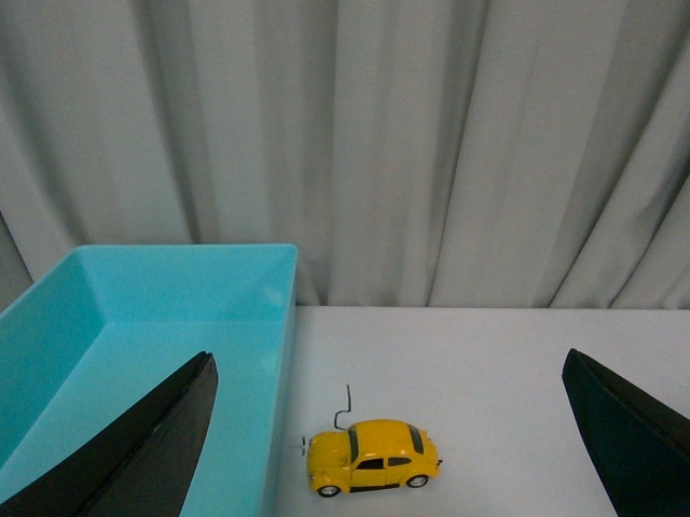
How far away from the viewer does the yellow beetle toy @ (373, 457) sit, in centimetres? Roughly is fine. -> 32 centimetres
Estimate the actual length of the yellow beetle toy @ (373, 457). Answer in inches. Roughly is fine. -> 4 inches
